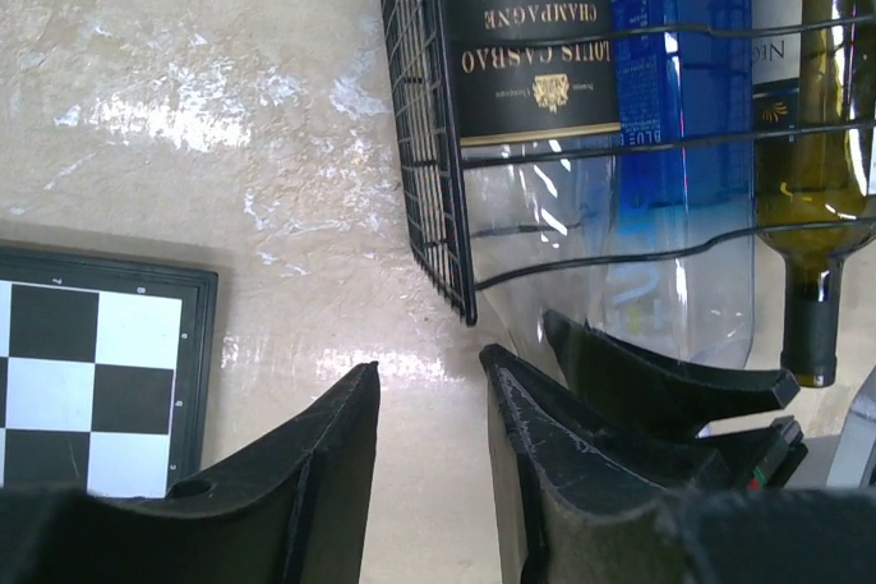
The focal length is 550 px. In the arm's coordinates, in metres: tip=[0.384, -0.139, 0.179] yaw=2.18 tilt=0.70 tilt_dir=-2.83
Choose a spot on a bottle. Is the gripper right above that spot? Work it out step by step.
Bottle: at (834, 72)
Going straight down, the gripper lands at: (374, 274)
Error right in the picture ≈ 0.214 m
Error up in the picture ≈ 0.104 m
Picture right, in the arm's axes = (cos(yaw), sin(yaw)) = (cos(2.18), sin(2.18)) = (-0.572, 0.820)
Picture up, in the arm's axes = (-sin(yaw), cos(yaw)) = (-0.820, -0.572)
Move = error right × picture right + error up × picture up = 0.214 × (-0.572, 0.820) + 0.104 × (-0.820, -0.572) = (-0.208, 0.116) m
Goal = tip + move = (0.384, -0.139) + (-0.208, 0.116) = (0.176, -0.023) m
Length of the move = √((-0.208)² + 0.116²) = 0.238 m
Lined up (within 0.02 m)? 0.238 ≥ 0.02, so no
